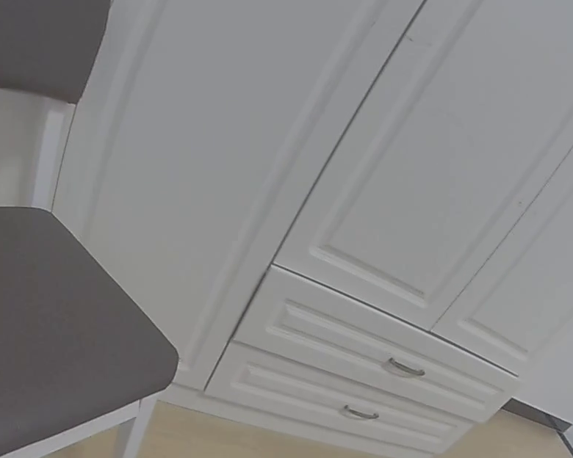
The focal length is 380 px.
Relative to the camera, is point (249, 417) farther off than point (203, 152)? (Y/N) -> Y
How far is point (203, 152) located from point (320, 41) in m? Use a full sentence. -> The distance separating point (203, 152) and point (320, 41) is roughly 0.244 metres.
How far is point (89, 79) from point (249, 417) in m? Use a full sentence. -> The vector from point (89, 79) to point (249, 417) has a length of 0.793 metres.
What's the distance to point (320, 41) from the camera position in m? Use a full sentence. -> The distance from the camera to point (320, 41) comes out to 0.580 metres.
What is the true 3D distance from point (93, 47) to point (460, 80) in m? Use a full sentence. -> The actual distance between point (93, 47) and point (460, 80) is close to 0.546 metres.
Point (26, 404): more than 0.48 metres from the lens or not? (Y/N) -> N
